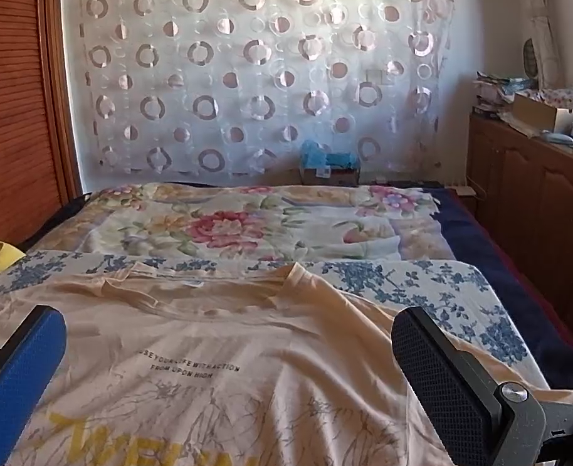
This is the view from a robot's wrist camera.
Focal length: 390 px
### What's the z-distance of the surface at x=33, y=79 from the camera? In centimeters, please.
Around 105.6 cm.

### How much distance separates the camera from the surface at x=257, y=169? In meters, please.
Somewhere near 2.245 m.

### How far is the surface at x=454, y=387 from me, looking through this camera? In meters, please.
That's 0.083 m.

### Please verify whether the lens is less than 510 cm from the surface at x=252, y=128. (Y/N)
Y

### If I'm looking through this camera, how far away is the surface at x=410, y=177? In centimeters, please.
The camera is 224.0 cm from the surface at x=410, y=177.

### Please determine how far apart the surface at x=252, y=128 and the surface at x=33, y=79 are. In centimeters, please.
That's roughly 128.3 cm.

